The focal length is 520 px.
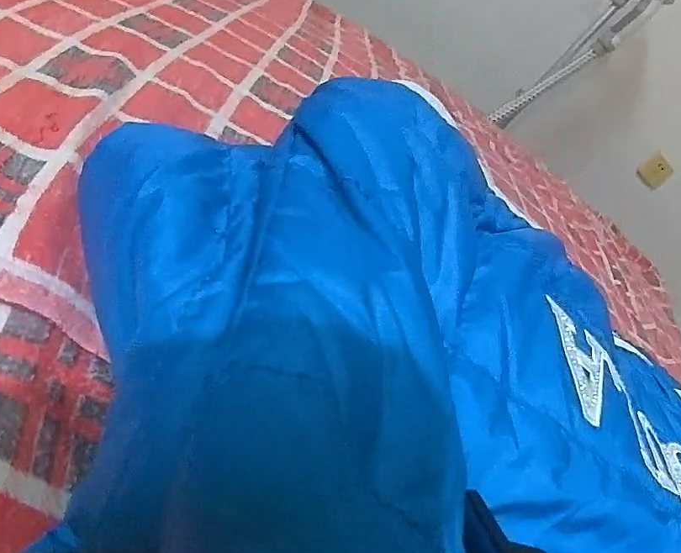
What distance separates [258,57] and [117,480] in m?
0.337

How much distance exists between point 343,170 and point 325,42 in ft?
1.390

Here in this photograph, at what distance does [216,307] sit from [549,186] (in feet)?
2.343

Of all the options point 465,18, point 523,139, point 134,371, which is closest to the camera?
point 134,371

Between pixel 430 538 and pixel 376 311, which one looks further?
pixel 376 311

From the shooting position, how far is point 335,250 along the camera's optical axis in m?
0.121

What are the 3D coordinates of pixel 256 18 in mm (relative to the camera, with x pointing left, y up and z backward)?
(70, 241, -429)

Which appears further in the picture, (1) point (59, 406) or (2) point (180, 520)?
(1) point (59, 406)

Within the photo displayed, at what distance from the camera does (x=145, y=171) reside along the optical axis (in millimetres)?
126

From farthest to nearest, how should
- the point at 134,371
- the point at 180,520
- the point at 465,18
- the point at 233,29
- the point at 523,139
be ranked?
the point at 523,139 > the point at 465,18 > the point at 233,29 > the point at 134,371 > the point at 180,520

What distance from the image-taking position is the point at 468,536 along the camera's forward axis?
0.296 ft

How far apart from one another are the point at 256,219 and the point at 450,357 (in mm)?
60

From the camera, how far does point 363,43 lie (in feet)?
2.071

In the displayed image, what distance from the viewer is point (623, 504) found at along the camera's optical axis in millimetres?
137

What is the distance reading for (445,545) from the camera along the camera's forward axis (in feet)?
0.265

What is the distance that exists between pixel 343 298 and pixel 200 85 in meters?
0.201

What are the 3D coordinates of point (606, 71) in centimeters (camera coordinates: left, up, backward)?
(-64.8, 52.9, -108.3)

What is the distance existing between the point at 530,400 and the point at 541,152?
1235mm

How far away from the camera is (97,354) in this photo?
119mm

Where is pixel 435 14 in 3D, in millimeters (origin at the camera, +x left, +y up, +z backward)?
(-214, 590, -1037)

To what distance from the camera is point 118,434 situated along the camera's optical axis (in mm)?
83

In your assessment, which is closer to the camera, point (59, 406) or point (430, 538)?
point (430, 538)

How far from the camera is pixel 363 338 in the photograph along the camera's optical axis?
107 millimetres
